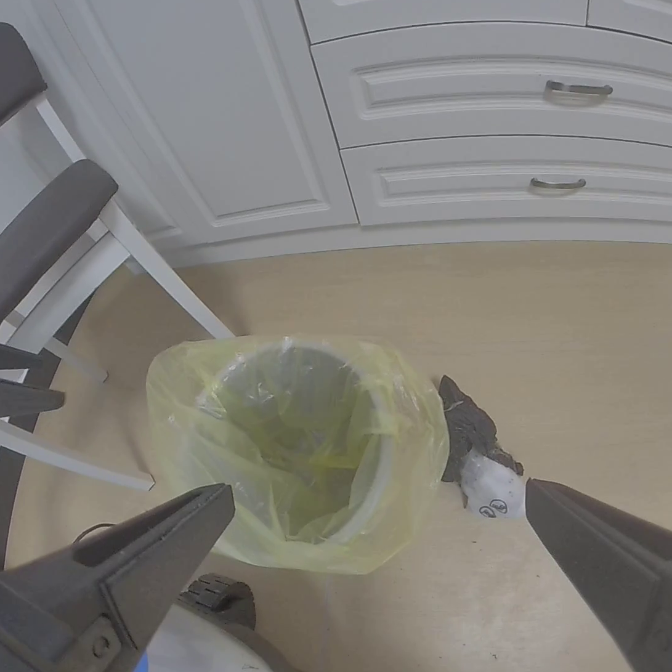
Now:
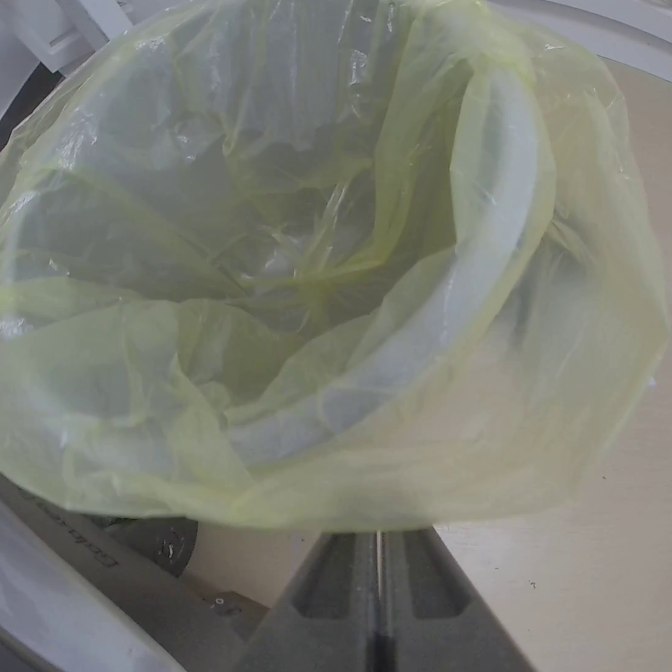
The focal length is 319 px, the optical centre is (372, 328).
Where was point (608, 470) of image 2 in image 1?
[539, 570]
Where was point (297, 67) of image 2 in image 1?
[310, 396]
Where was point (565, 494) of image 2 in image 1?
[507, 590]
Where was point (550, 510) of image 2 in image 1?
[497, 601]
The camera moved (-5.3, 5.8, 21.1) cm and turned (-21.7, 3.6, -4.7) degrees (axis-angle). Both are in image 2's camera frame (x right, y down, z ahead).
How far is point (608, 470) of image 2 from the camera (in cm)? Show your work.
Same point in image 1: (539, 570)
Lens distortion: too large to triangulate
Depth by eye ≈ 26.6 cm
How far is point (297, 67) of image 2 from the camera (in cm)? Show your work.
Same point in image 1: (310, 396)
Lens distortion: too large to triangulate
Depth by eye ≈ 12.0 cm
